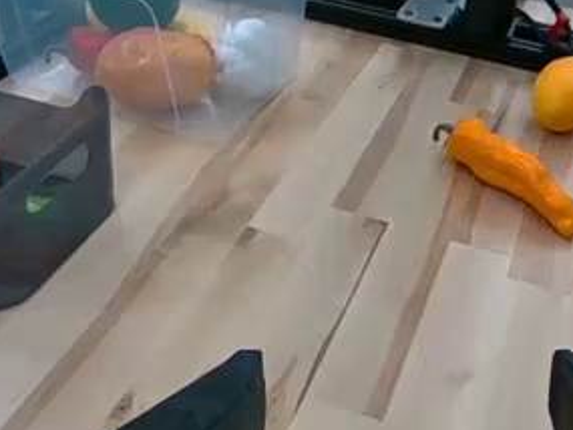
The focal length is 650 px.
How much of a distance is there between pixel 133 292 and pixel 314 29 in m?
0.389

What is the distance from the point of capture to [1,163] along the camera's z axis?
1.604ft

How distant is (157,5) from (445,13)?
0.332 meters

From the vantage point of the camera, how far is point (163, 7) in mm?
453

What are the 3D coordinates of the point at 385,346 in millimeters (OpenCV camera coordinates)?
(57, 76, 368)

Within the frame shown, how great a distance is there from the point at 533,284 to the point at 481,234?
2.13 inches

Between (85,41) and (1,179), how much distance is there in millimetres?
122

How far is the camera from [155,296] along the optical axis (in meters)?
0.397

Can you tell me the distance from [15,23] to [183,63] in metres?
0.149

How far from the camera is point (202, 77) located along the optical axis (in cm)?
49.4

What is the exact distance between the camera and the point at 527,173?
0.453 m

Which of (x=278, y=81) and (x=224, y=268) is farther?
(x=278, y=81)

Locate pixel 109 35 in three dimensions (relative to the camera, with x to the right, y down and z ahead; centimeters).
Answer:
(-12.7, -13.0, 49.7)

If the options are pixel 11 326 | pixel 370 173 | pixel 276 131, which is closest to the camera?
pixel 11 326

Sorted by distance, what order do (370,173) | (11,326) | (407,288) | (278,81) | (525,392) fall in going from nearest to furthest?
(525,392)
(11,326)
(407,288)
(370,173)
(278,81)

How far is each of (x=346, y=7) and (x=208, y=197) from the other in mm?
320

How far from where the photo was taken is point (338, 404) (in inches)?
13.32

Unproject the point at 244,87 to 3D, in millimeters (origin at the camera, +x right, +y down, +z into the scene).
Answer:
(-31, -99, 524)

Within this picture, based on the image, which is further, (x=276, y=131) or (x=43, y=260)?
(x=276, y=131)

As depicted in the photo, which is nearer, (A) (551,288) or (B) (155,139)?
(A) (551,288)

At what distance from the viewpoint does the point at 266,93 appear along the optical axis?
56.0 cm

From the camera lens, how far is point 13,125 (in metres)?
0.469

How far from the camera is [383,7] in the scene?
70.2cm
